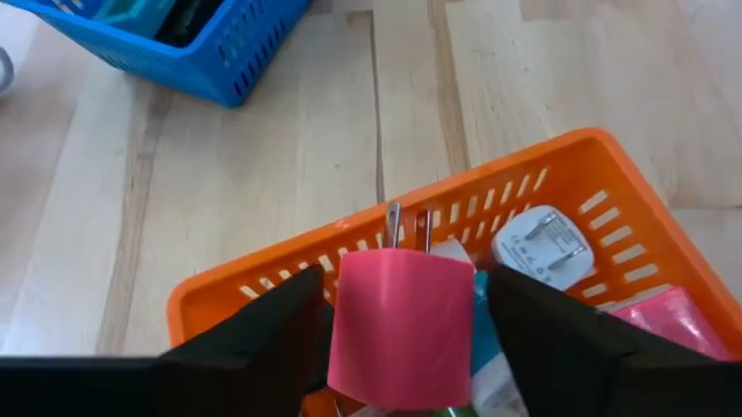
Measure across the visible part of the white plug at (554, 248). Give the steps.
Actual size: about 3.2 cm
Edges: (504, 225), (594, 266)
Apparent size = sqrt((594 - 504)^2 + (266 - 225)^2) = 99 px
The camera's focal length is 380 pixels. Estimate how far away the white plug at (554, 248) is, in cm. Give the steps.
Depth = focal length * actual size / apparent size = 380 * 3.2 / 99 = 12.3 cm
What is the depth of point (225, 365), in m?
0.053
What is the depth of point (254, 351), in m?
0.060
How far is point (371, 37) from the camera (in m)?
0.219
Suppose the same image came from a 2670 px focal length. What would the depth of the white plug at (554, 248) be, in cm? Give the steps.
Depth = focal length * actual size / apparent size = 2670 * 3.2 / 99 = 86.3 cm
